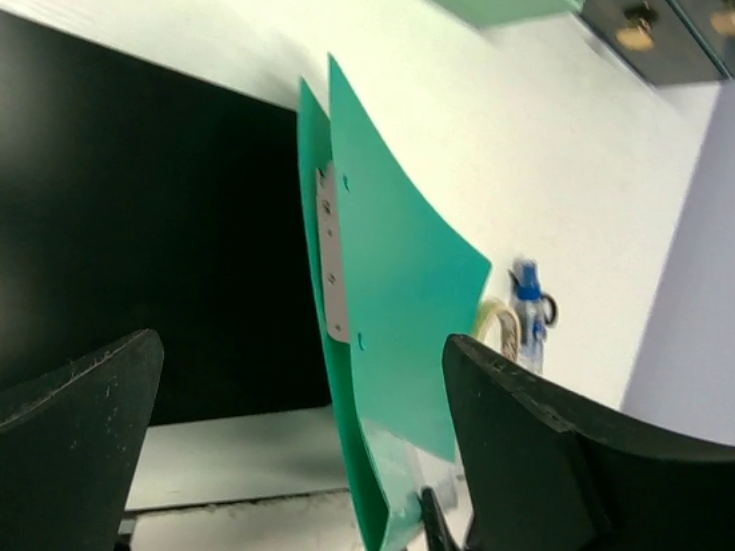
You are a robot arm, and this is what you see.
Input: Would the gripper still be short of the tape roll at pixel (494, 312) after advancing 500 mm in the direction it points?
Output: No.
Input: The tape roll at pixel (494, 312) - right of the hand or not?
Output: Yes.
